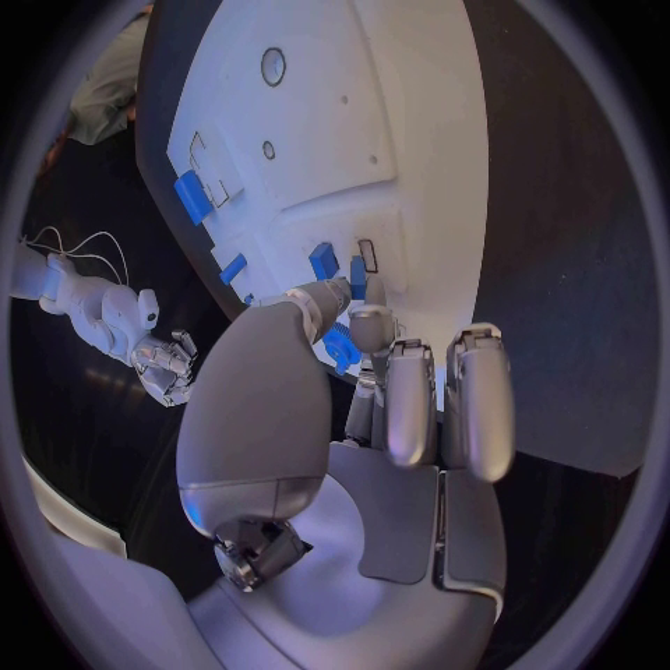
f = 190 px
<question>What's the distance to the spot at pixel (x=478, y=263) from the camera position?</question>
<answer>approximately 3.8 inches</answer>
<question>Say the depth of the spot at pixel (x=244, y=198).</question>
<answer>approximately 6.7 inches</answer>
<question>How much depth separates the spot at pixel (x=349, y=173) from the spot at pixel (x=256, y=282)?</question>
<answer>approximately 6.5 inches</answer>
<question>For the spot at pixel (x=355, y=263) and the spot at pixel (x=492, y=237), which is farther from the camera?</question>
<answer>the spot at pixel (x=355, y=263)</answer>
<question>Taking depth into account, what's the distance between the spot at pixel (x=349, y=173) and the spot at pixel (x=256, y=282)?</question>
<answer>approximately 8.3 inches</answer>
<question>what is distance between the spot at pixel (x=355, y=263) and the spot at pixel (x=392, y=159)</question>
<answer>approximately 2.5 inches</answer>
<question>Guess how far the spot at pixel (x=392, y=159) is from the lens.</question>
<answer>approximately 3.3 inches</answer>
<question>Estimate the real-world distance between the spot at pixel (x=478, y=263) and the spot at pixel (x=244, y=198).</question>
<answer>approximately 8.4 inches</answer>
